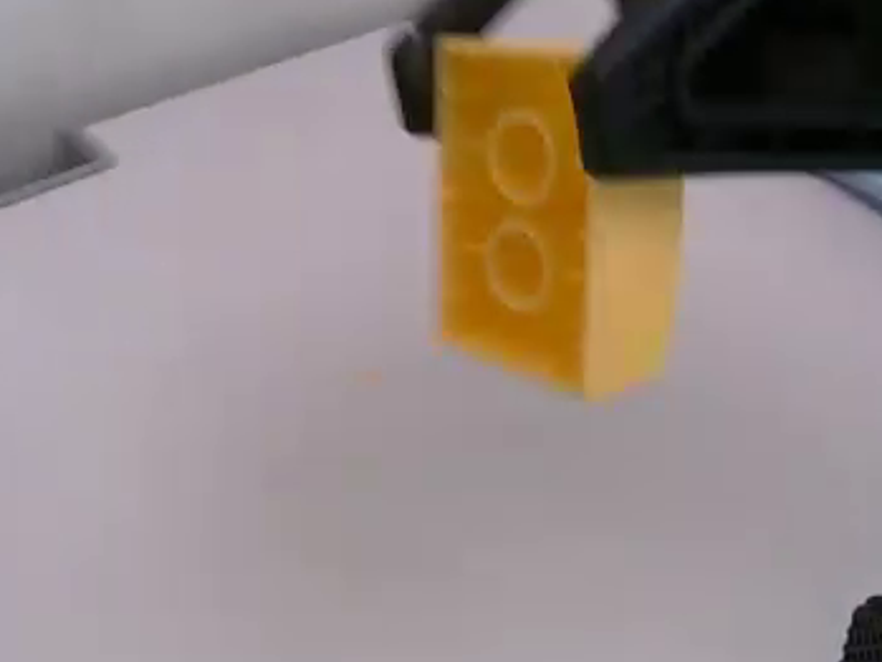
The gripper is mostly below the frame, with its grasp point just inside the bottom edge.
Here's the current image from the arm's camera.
- the small yellow block at x=511, y=261 left or right of hand: right
- the small yellow block at x=511, y=261 approach depth from the jaw tips: 6 cm
